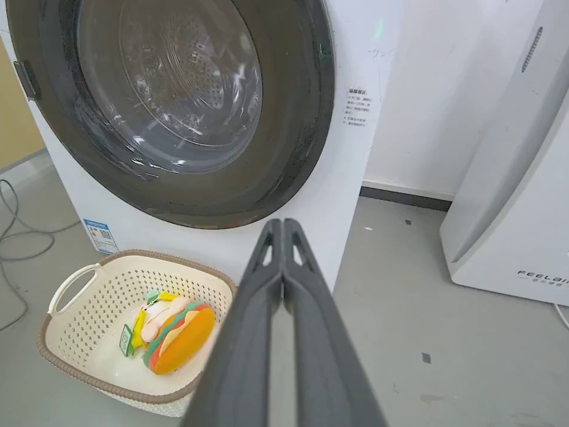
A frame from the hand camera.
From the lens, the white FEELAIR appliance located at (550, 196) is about 53.2 centimetres away.
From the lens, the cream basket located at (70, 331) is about 50.1 centimetres away.
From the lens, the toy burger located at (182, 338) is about 52.2 centimetres away.
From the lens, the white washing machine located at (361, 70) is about 34.5 centimetres away.
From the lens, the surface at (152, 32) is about 41.1 centimetres away.
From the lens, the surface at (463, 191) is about 75.4 centimetres away.
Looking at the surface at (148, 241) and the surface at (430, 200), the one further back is the surface at (430, 200).
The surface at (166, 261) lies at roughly 58.2 centimetres from the camera.
